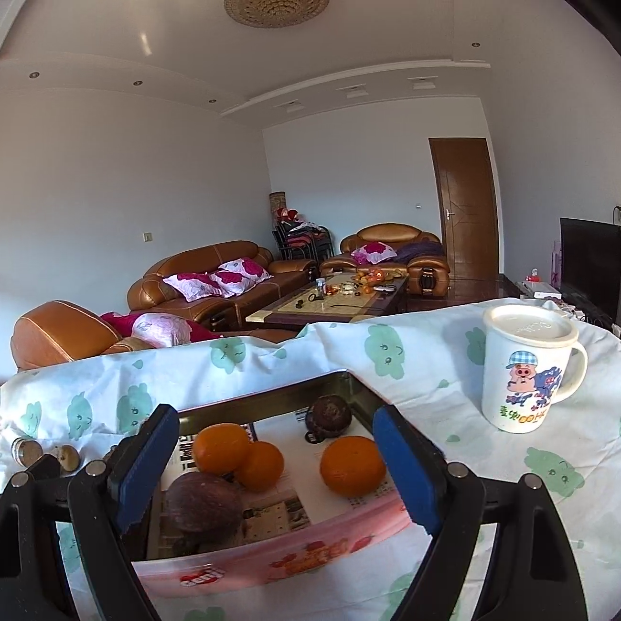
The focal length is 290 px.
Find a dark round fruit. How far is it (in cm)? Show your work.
Position in the image: (328, 417)
Edge pixels: (312, 433), (345, 400)
Size in pixels = √((345 - 312)² + (433 - 400)²) = 47 px
Real size ≈ 4.0 cm
Distance from the camera = focal length × real size / size in pixels = 290 × 4.0 / 47 = 24.7 cm
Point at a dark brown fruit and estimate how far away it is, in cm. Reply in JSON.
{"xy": [203, 505], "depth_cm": 14.5}
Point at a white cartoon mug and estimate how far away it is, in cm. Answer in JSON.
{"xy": [522, 404], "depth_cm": 17.4}
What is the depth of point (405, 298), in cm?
224.0
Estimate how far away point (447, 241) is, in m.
3.56
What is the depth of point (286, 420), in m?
0.27
